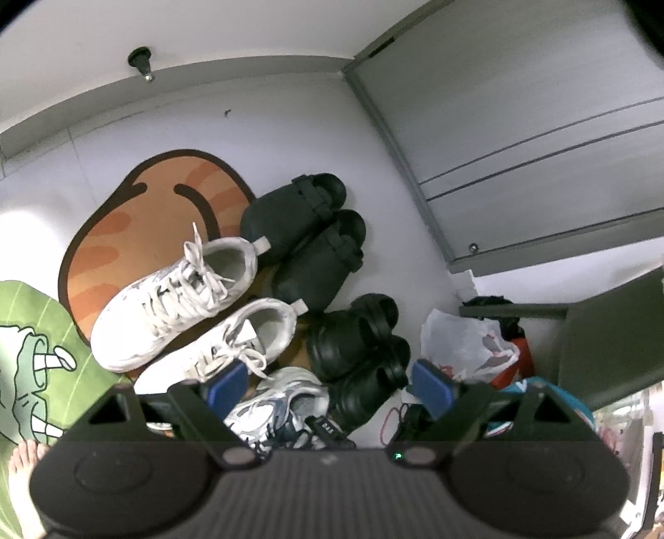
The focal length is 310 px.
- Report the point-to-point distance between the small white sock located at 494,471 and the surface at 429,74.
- I can't spot any small white sock.
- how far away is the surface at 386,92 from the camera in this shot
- 0.742 m
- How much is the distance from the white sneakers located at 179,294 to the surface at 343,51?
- 0.774 m
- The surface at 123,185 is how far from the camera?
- 0.389 m
